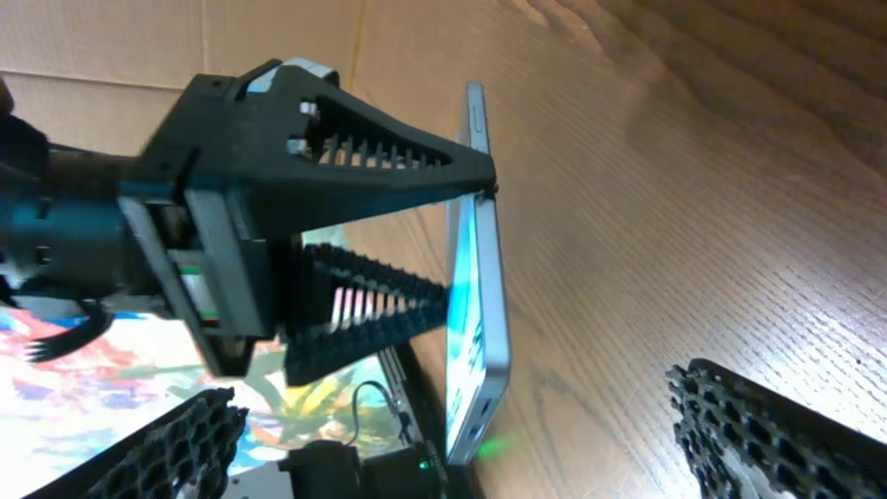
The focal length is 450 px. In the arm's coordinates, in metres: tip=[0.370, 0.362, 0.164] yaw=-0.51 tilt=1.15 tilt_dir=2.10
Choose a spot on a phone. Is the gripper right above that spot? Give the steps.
Phone: at (478, 344)
Where the gripper would land: (829, 349)
Gap right in the image ≈ -0.012 m
Gap up in the image ≈ 0.012 m
Image right, in the arm's axes = (cos(yaw), sin(yaw)) = (cos(-0.51), sin(-0.51)) = (0.873, -0.488)
Image up, in the arm's axes = (-sin(yaw), cos(yaw)) = (0.488, 0.873)
Move = gap right × image right + gap up × image up = -0.012 × (0.873, -0.488) + 0.012 × (0.488, 0.873) = (-0.005, 0.016) m
Target = tip + move = (0.370, 0.362) + (-0.005, 0.016) = (0.365, 0.378) m
Length of the move = √((-0.005)² + 0.016²) = 0.017 m
Lined up (within 0.02 m)? 0.017 < 0.02, so yes
